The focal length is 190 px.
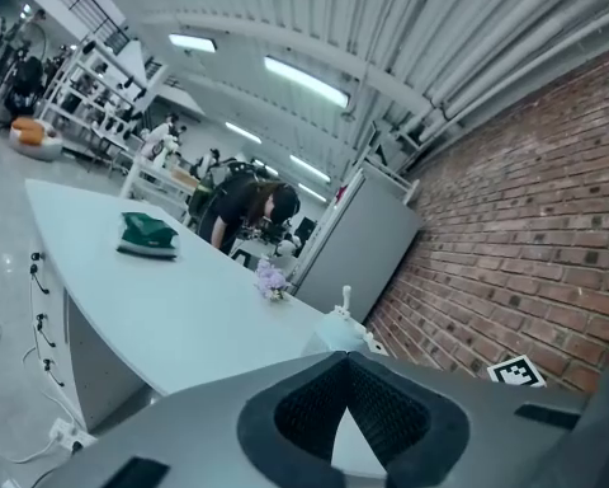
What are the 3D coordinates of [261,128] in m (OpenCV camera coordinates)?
(-1.075, -2.705, 4.290)

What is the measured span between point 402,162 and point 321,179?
2.206 meters

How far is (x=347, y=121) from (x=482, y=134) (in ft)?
5.228

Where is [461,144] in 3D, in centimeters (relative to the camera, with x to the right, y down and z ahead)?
(133.9, -93.4, 126.2)

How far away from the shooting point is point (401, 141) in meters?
2.018

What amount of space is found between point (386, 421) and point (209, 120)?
6083mm

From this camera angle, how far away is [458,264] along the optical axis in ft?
2.297

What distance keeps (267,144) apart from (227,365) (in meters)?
4.972

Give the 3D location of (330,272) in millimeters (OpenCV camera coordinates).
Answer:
(159, 177, 1175)

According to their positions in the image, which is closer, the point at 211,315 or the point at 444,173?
the point at 211,315

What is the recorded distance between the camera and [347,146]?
3.392 metres

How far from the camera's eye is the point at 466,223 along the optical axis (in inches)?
30.96

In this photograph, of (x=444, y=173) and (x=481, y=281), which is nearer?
(x=481, y=281)

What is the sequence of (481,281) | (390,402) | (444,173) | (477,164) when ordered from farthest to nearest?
1. (444,173)
2. (477,164)
3. (481,281)
4. (390,402)

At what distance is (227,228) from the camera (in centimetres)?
124.6

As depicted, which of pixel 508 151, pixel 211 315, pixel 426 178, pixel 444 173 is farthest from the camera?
pixel 426 178

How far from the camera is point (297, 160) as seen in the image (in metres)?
4.217

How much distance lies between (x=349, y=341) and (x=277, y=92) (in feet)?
12.912

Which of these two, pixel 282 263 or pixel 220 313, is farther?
pixel 282 263

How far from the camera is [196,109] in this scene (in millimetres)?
4474

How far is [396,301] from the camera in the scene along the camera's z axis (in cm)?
105.1

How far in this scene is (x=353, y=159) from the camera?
361.3 cm

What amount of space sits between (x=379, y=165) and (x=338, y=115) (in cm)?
171.9
